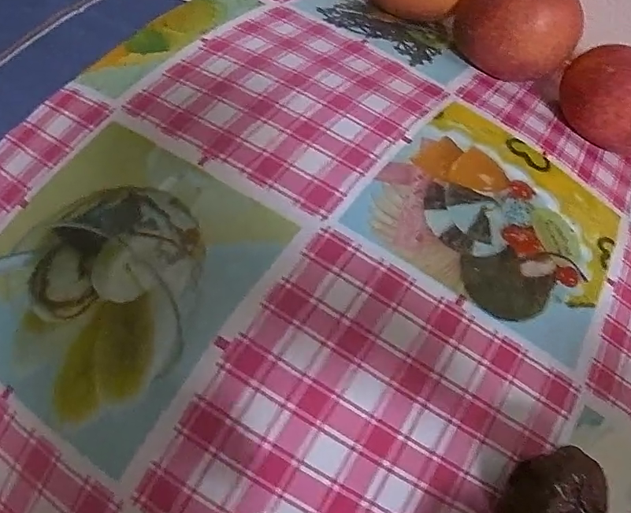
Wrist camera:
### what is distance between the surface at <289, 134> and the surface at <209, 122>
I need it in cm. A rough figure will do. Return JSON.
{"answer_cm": 4}

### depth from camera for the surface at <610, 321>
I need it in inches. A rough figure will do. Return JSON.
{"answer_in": 7}

